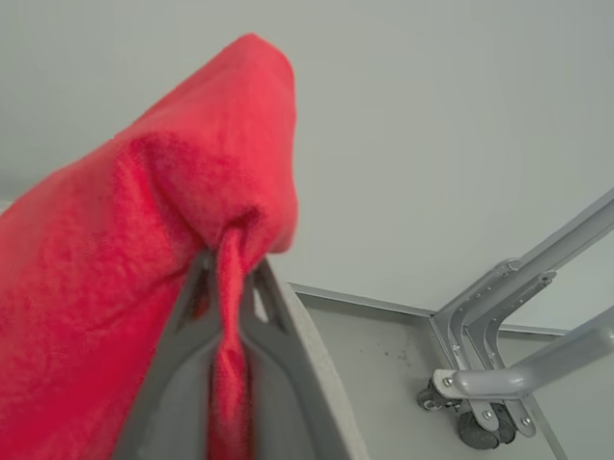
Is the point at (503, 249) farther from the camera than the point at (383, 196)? Yes
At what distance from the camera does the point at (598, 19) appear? Estimated at 52.1 centimetres.
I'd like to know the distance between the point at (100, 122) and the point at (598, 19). approx 51.9 centimetres
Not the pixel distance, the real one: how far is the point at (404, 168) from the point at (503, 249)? Approximately 30.4 centimetres.
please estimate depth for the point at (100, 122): Around 45.3 centimetres.
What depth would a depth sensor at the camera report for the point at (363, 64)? Estimated at 48.9 centimetres.
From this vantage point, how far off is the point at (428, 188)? About 65.1 centimetres from the camera.
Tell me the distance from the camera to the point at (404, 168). Around 61.1 centimetres.
